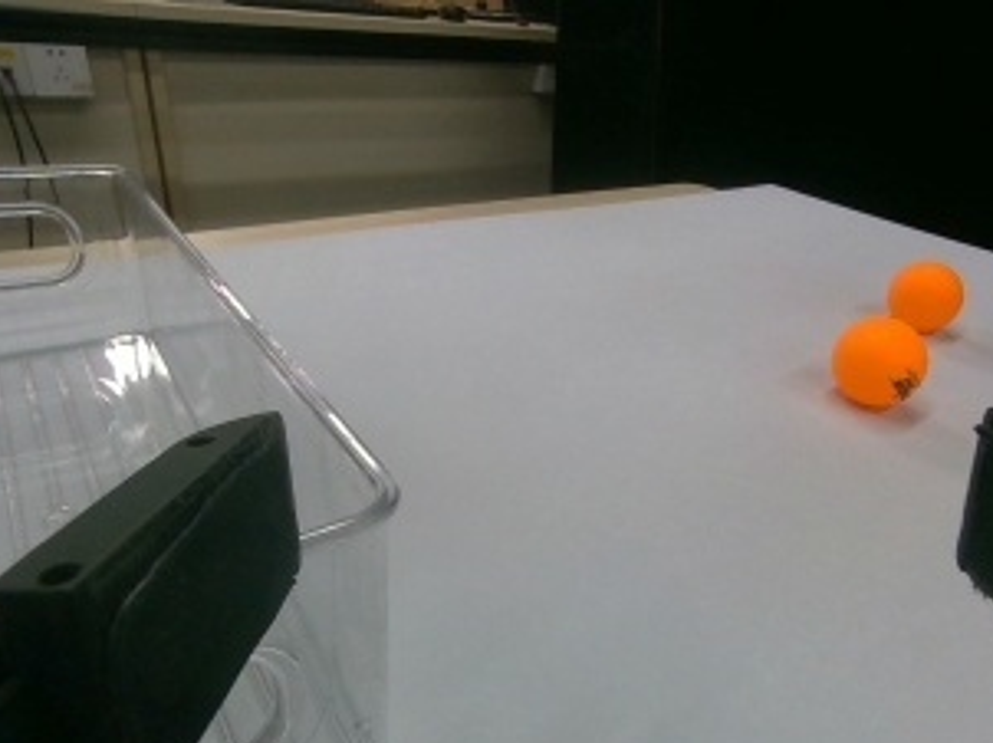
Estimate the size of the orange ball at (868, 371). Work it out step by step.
Actual span ≈ 3.8 cm
Opposite edges: (845, 395), (910, 330)
Span in the image = √((910 - 845)² + (395 - 330)²) = 92 px
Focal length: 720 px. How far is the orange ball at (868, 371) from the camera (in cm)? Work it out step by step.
Depth = focal length · actual span / span in the image = 720 · 3.8 / 92 = 29.7 cm
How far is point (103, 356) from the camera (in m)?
0.294
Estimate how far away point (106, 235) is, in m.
0.292
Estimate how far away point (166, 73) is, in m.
1.285
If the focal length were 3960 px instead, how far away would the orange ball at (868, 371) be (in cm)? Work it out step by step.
Depth = focal length · actual span / span in the image = 3960 · 3.8 / 92 = 163.6 cm
